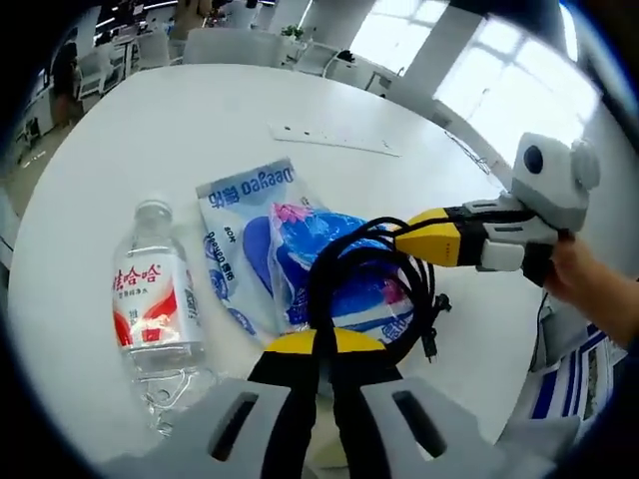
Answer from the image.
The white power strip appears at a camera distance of 12.1 in.
